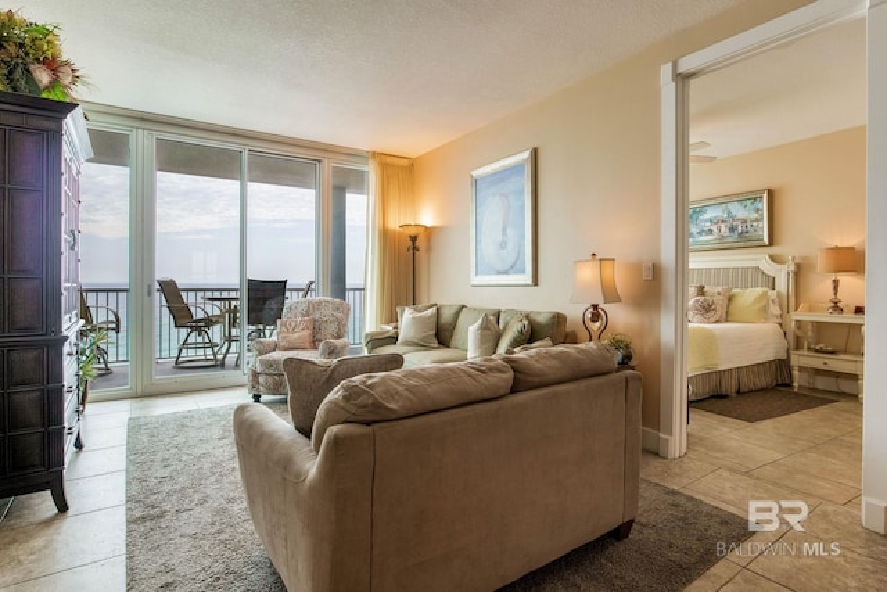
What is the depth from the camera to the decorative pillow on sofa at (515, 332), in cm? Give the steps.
Edges: (496, 349), (531, 329)
Actual size parallel to the image plane ≈ 30.9 cm
Apparent size = √((531 − 496)² + (349 − 329)²) = 40 px
Focal length ≈ 450 px
Distance from the camera = focal length × actual size ÷ apparent size = 450 × 30.9 ÷ 40 = 347.6 cm
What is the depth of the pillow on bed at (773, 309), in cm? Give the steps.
Edges: (772, 289), (775, 323)
Actual size parallel to the image plane ≈ 37.6 cm
Apparent size = √((775 − 772)² + (323 − 289)²) = 34 px
Distance from the camera = focal length × actual size ÷ apparent size = 450 × 37.6 ÷ 34 = 497.6 cm
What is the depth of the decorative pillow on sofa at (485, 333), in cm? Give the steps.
Edges: (483, 314), (483, 357)
Actual size parallel to the image plane ≈ 35.4 cm
Apparent size = 357 − 314 = 43 px
Distance from the camera = focal length × actual size ÷ apparent size = 450 × 35.4 ÷ 43 = 370.5 cm
